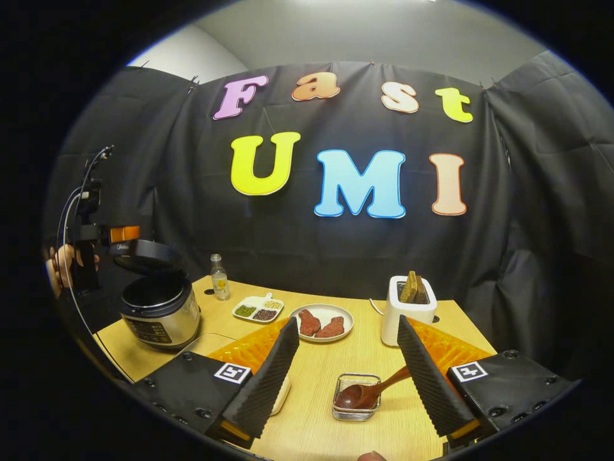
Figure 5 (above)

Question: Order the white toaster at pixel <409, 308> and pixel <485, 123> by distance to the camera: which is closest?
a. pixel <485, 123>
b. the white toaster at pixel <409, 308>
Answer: b

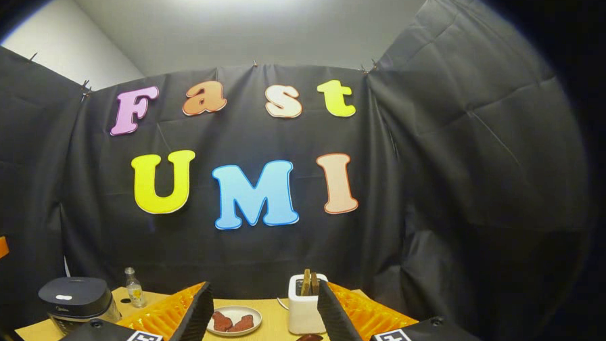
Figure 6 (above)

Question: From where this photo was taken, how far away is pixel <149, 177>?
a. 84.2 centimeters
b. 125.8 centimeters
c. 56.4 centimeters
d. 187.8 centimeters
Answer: a

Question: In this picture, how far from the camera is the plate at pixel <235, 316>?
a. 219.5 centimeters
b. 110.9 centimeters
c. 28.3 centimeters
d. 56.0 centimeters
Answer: d

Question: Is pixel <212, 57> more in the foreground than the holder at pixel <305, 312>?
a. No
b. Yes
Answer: a

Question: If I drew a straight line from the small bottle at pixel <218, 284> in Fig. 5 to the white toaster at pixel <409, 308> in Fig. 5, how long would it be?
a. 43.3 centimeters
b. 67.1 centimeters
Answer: b

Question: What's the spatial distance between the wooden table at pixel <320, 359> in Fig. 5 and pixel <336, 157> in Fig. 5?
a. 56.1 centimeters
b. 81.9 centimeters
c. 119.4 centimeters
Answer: b

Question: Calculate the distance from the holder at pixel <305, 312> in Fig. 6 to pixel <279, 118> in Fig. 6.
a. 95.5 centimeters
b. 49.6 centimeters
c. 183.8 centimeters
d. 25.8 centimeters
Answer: a

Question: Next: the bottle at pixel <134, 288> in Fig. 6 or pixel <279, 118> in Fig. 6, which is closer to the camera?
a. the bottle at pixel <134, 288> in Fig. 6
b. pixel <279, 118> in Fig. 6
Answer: a

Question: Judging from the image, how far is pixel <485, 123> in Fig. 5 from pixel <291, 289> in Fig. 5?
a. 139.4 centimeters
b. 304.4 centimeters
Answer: a

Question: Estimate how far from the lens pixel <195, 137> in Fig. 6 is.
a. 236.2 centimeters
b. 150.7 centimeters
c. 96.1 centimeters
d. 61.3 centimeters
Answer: c

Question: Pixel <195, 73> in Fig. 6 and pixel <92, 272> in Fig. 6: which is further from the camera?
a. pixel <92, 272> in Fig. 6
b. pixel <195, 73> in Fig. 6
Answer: b

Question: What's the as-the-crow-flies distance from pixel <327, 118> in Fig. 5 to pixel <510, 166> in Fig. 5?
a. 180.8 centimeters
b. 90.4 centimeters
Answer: b

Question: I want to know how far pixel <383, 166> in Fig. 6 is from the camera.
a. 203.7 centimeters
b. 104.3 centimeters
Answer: b

